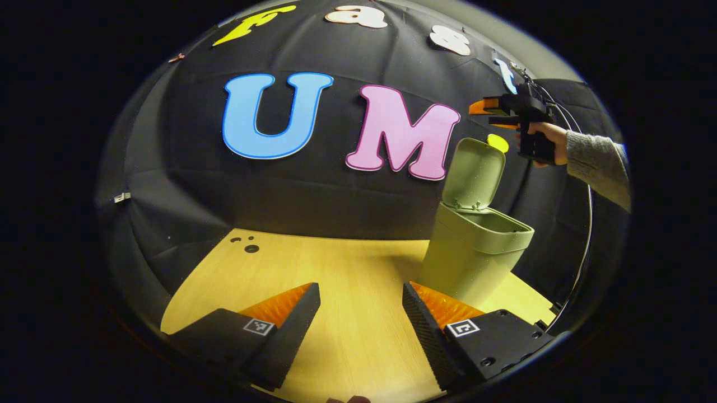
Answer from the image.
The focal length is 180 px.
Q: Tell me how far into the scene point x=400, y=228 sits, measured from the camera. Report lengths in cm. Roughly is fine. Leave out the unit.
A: 66
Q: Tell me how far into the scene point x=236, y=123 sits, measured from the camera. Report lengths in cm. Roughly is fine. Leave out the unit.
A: 37
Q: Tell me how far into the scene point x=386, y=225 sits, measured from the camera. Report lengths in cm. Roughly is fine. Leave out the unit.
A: 65
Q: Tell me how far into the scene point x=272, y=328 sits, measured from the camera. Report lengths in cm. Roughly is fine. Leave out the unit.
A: 6
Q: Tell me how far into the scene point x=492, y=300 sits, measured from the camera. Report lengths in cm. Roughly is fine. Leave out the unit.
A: 38
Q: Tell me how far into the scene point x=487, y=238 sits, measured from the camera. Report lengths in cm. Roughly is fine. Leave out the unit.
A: 26
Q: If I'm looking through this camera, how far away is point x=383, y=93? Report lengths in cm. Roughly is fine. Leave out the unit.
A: 42
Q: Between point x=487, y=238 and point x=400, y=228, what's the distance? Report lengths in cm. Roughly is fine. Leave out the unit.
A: 41
